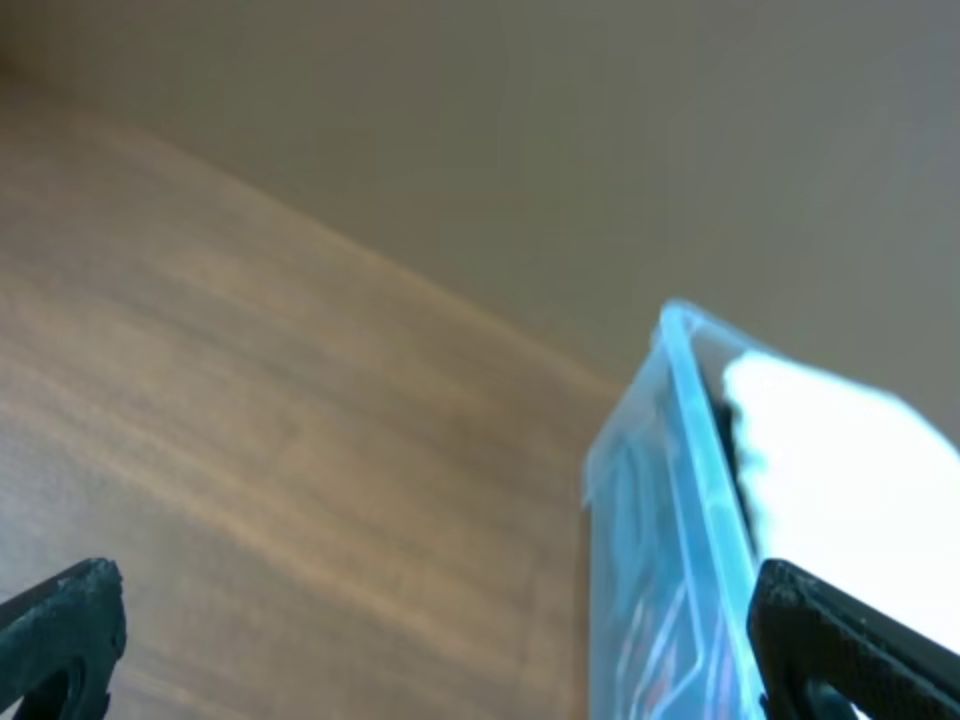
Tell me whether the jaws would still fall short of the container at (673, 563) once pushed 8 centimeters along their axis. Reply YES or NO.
YES

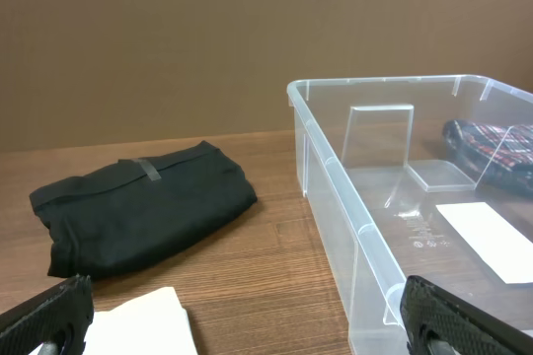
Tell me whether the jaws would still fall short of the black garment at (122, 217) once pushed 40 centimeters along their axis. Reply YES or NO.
NO

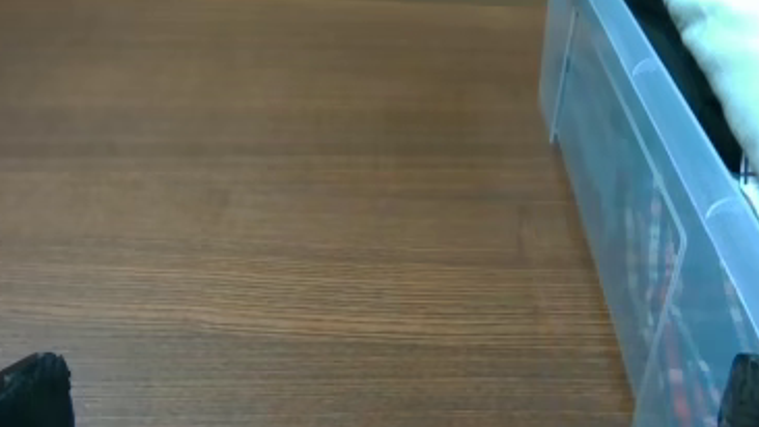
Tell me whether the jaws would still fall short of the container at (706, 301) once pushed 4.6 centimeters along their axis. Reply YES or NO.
YES

